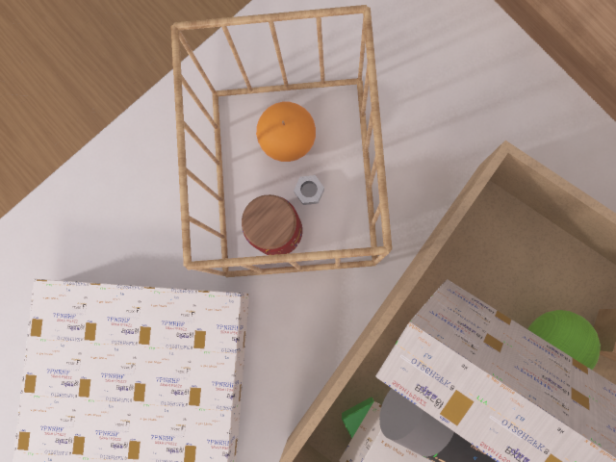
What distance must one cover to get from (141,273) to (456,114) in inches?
17.09

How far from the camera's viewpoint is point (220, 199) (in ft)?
2.487

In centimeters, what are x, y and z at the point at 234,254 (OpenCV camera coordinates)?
(-9.0, 2.9, 77.1)

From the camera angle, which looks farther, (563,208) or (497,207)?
(497,207)

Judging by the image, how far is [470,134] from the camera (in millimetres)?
773

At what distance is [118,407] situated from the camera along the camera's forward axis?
27.27 inches

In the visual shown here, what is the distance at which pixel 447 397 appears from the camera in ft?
1.701

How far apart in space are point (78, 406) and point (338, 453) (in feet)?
0.979

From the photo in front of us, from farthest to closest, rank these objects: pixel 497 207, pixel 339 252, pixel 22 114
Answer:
1. pixel 22 114
2. pixel 497 207
3. pixel 339 252

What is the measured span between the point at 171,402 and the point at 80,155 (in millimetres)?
331

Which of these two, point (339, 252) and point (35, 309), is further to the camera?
point (35, 309)

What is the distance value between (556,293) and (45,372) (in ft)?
1.941

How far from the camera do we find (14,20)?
1.562 metres

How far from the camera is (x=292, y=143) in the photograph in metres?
0.722

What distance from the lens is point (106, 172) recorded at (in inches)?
31.09

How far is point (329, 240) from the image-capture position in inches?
30.20

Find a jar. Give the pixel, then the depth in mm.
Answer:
(271, 225), 674 mm

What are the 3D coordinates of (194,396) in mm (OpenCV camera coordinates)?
(-124, 180, 690)
